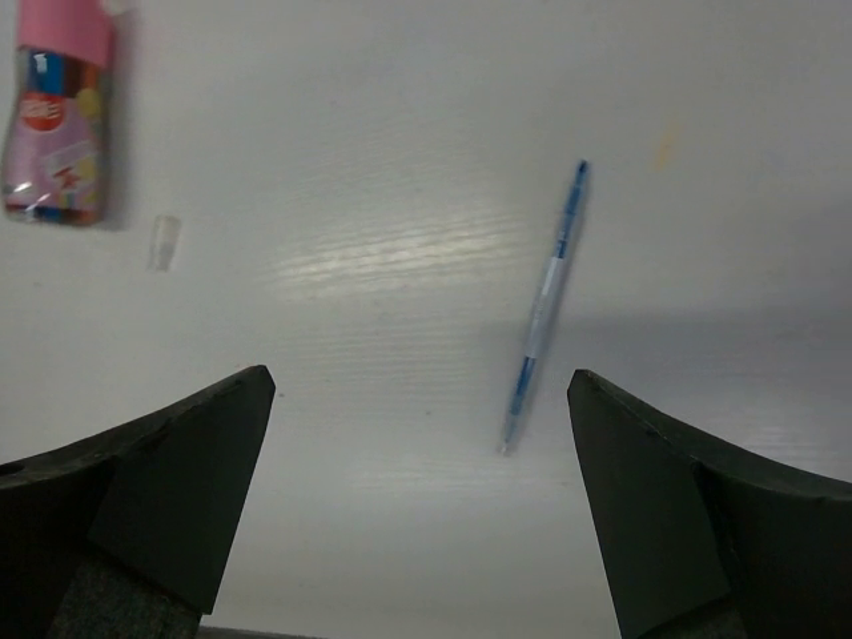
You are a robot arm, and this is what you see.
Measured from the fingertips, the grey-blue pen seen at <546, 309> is 115 mm away.
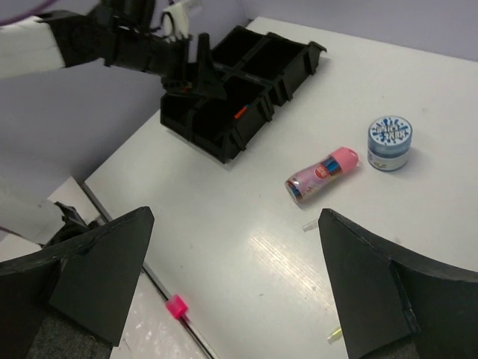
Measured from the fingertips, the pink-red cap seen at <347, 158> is 392 mm away.
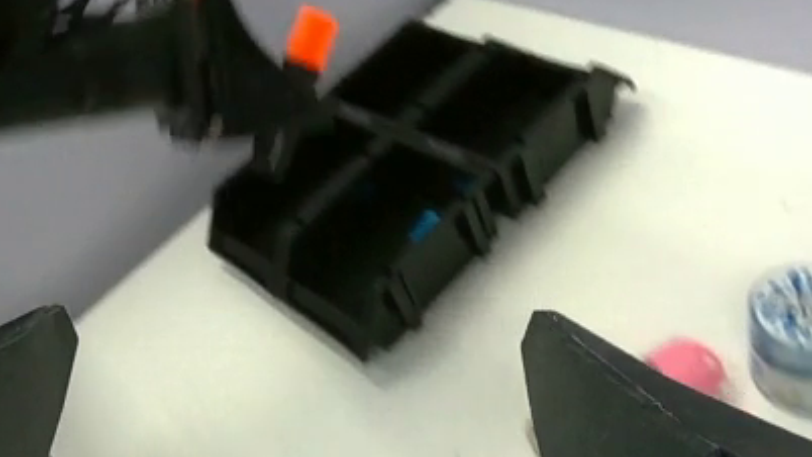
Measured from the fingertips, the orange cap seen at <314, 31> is 370 mm away.
